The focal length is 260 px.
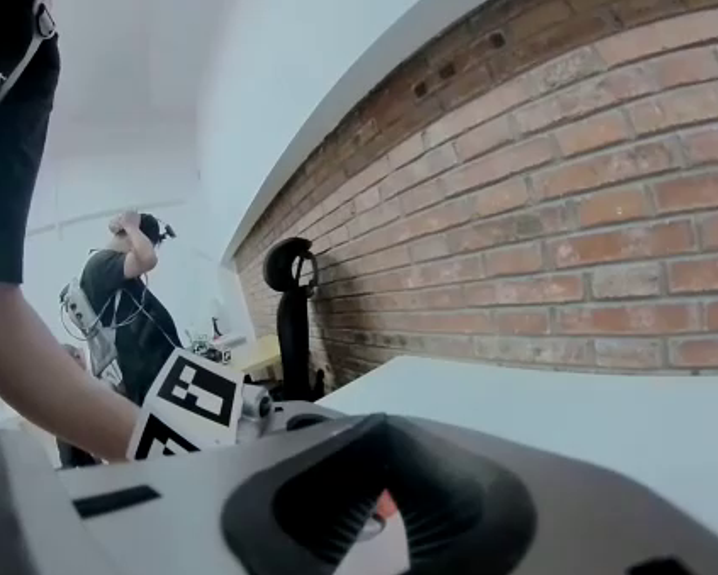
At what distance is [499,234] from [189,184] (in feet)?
8.308

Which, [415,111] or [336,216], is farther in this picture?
[336,216]

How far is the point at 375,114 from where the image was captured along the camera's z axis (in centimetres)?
55.6

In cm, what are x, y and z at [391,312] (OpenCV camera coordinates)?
(8.4, 6.8, 67.5)

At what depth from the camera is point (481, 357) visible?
48.2cm

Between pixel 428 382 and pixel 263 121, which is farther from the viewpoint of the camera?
pixel 263 121

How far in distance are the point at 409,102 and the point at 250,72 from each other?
780 millimetres

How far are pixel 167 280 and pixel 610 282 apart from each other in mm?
2510

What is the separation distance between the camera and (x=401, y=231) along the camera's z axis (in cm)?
58.4

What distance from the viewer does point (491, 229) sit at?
41.2 cm

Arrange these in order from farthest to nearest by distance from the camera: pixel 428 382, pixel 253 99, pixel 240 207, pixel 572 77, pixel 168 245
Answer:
1. pixel 168 245
2. pixel 240 207
3. pixel 253 99
4. pixel 428 382
5. pixel 572 77

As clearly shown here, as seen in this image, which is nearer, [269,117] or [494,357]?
[494,357]

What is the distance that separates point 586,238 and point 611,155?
0.126 m

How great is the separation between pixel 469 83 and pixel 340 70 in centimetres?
25.3

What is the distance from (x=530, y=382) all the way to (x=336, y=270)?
637 mm

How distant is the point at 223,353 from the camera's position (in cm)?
113.8

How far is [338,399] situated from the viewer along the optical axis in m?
0.528

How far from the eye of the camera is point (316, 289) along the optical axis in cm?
99.3

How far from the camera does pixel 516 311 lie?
0.404 meters

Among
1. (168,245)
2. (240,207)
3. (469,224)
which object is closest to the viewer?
(469,224)

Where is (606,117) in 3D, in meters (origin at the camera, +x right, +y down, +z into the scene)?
(0.327, -0.241, 0.218)

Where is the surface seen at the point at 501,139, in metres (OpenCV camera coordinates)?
(0.229, -0.251, 0.355)

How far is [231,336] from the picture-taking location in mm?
1867
